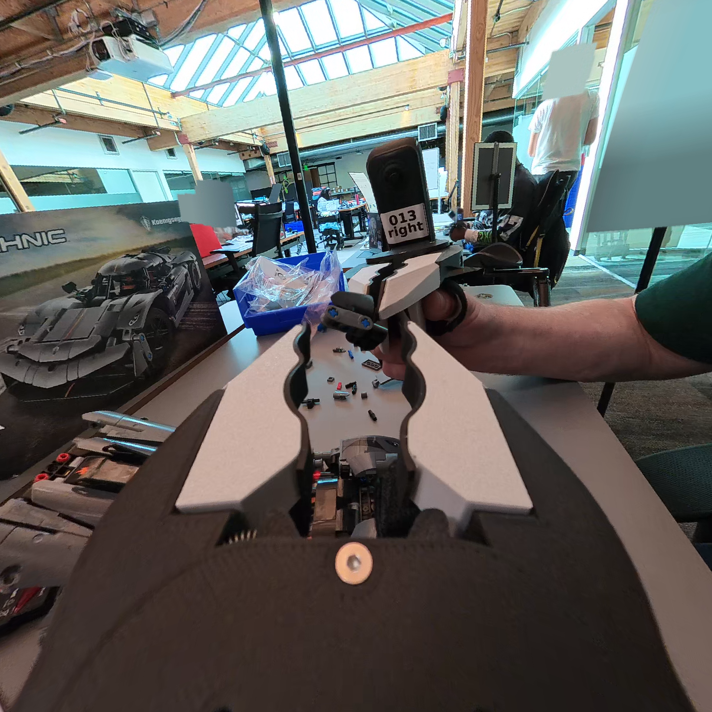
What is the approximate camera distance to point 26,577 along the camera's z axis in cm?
14.7

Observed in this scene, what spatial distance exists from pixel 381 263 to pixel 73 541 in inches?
10.40

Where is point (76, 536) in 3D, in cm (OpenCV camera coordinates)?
(-15.3, 9.9, 16.3)

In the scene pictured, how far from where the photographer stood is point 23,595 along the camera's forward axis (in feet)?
0.694

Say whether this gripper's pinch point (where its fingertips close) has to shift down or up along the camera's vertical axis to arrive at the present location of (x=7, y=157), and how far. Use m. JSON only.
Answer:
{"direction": "up", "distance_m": 3.282}

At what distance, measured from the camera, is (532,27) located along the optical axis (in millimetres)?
4626

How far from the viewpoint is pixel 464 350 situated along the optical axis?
1.009 feet

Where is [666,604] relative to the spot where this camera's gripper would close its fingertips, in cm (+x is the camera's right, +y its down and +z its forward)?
(18.3, 16.1, 2.4)

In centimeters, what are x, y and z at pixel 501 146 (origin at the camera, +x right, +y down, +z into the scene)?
(74.5, -107.1, 152.6)

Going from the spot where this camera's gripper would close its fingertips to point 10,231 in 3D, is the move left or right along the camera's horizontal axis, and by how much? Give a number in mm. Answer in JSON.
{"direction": "left", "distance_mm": 380}

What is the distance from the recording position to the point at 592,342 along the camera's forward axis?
1.103ft

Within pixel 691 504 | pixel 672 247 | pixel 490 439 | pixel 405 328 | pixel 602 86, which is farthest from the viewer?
pixel 672 247

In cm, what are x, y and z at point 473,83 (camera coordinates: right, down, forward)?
(122.9, -284.6, 311.7)

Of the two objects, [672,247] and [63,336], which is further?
[672,247]

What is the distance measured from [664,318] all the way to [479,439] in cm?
39.3

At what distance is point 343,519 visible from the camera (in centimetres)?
20.3

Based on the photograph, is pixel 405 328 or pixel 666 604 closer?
pixel 405 328

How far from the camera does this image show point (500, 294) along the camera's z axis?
643 mm

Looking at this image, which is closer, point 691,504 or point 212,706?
point 212,706

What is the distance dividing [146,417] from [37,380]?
11.9 cm

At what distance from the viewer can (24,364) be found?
0.343 metres

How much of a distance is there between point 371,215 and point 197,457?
2.156 metres

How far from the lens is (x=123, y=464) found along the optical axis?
0.649 ft

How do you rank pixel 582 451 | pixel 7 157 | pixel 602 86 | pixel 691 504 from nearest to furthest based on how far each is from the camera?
pixel 582 451 → pixel 691 504 → pixel 602 86 → pixel 7 157

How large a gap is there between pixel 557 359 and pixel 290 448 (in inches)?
14.27

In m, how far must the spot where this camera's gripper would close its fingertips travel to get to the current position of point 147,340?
0.469

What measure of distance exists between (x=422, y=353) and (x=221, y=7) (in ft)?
17.336
